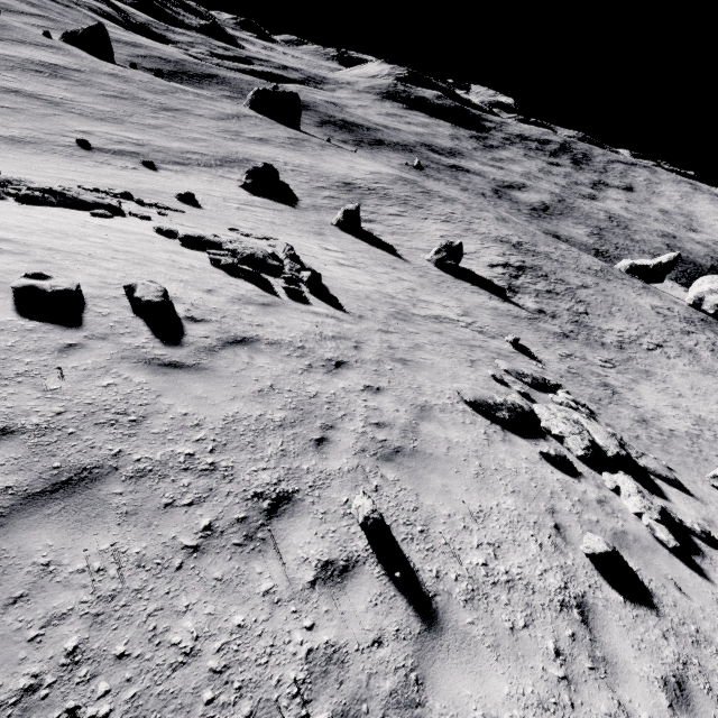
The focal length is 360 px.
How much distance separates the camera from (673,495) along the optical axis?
8.84 meters

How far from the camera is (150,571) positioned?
11.1 feet

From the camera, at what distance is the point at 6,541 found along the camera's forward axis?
315cm

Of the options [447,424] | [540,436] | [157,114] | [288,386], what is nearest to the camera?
[288,386]

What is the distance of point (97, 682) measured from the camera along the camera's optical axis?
8.71 feet

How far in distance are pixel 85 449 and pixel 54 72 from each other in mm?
83362

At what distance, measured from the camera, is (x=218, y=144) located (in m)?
47.5

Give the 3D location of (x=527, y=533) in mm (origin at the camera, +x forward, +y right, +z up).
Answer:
(5516, 2594, -2680)

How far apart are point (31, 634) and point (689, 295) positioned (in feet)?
219

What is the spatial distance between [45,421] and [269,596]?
131 inches

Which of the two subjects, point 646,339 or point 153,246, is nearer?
point 153,246

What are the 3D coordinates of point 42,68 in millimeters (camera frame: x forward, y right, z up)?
(56344, -49741, 45515)

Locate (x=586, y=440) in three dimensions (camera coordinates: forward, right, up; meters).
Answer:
(8.74, 5.53, -1.98)

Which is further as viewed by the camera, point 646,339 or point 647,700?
point 646,339

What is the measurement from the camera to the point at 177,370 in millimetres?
5949

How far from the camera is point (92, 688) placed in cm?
262

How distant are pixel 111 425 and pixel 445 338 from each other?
453 inches

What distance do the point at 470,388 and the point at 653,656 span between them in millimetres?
5597

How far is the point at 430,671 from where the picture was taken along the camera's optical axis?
137 inches

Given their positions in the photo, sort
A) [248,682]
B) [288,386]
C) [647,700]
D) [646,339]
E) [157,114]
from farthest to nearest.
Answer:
[157,114] → [646,339] → [288,386] → [647,700] → [248,682]

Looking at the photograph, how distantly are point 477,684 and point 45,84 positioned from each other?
76.1 m

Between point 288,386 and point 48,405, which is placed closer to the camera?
point 48,405

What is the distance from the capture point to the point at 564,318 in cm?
2697
